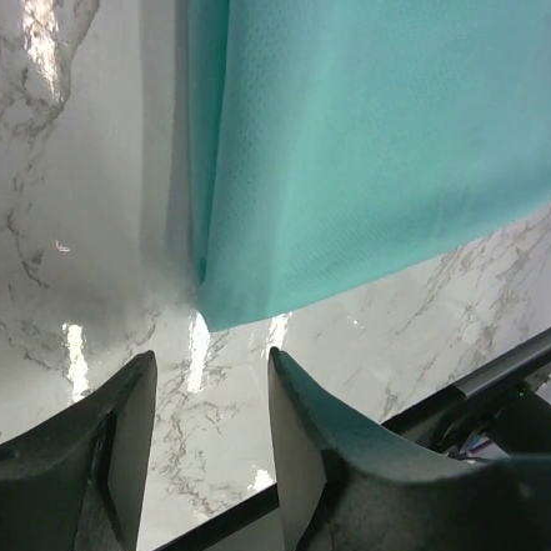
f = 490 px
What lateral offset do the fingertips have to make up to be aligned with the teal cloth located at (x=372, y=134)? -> right 0.053 m
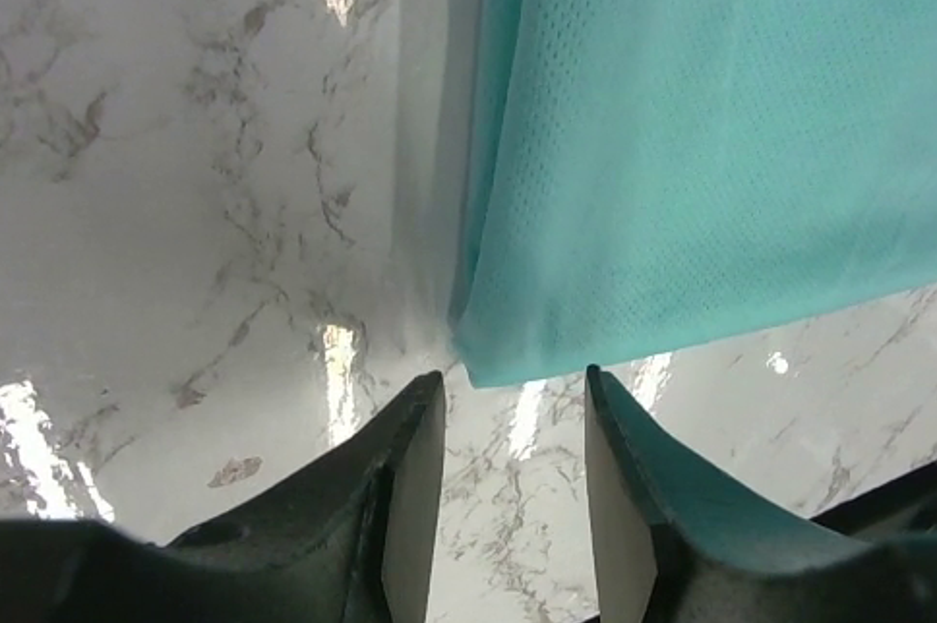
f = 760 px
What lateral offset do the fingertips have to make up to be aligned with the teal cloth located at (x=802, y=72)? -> right 0.058 m
